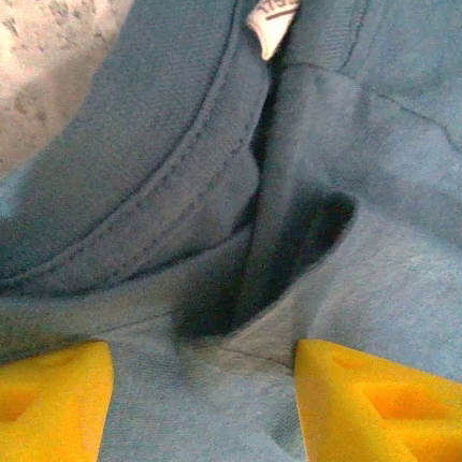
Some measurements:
To reach the collar, the little white label would have to move horizontally in the image, toward the left.
The little white label is the target; the vertical direction the collar needs to travel in the image is up.
